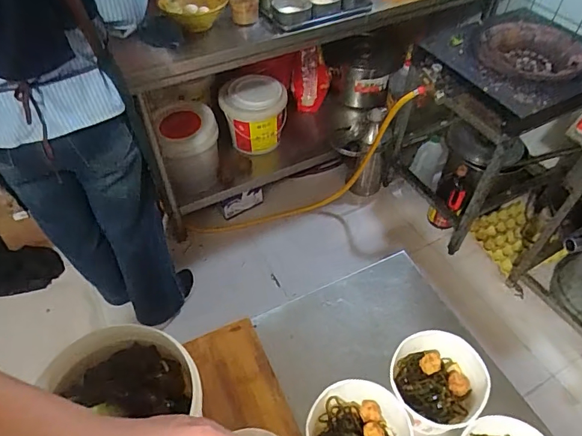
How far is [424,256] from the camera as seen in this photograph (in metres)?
1.762

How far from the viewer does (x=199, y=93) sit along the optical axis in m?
1.763

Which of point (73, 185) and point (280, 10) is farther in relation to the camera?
point (280, 10)

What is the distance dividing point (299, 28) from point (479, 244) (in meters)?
1.044

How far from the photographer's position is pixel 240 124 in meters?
1.702

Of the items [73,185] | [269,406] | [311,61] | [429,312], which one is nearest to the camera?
[269,406]

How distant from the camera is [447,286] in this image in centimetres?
171.5

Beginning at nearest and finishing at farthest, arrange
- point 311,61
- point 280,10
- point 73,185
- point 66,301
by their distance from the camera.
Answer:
point 73,185 → point 280,10 → point 66,301 → point 311,61

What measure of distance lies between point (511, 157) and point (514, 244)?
1.186 ft

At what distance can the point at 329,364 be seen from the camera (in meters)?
0.657

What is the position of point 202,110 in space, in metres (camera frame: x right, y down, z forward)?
(-0.316, -0.385, 1.582)

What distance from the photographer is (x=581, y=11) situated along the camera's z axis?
148.0 cm

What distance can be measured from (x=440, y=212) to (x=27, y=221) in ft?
5.104

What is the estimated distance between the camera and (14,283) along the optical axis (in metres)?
1.625

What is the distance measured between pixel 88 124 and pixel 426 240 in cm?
132.2

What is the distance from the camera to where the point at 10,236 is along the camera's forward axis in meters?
1.666

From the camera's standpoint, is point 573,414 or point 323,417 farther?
point 573,414

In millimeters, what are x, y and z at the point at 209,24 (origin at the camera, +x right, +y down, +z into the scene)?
(-224, -532, 1221)

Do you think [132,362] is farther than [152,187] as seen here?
No

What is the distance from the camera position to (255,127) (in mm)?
1698

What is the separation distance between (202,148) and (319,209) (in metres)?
0.579

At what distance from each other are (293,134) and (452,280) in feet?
2.788

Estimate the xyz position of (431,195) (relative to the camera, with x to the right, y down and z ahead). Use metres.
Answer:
(0.555, -0.089, 1.748)
